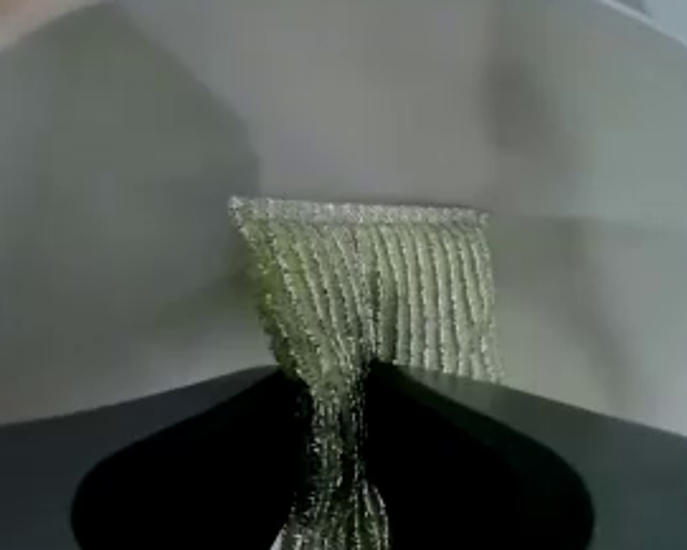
Check whether the distance from the camera to the surface at (155, 244) exceeds 7 cm. Answer in JSON.
Answer:
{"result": true}
How far is the surface at (51, 31) away from the surface at (645, 292) in cm? Answer in JSON.
Answer:
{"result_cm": 20.4}
What depth would a depth sensor at the camera report for the surface at (645, 292) in cm? Answer in JSON.
Answer:
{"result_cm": 12.5}
which is deeper the surface at (581, 178) or the surface at (51, 31)
Answer in JSON.
Answer:
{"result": "surface at (581, 178)"}
Would you say the surface at (510, 87) lies more than 20 cm from where the camera is? Answer in JSON.
Answer:
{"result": false}
What's the distance between the surface at (581, 178) and the surface at (105, 82) in cm? Answer in JSON.
Answer:
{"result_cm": 14.4}
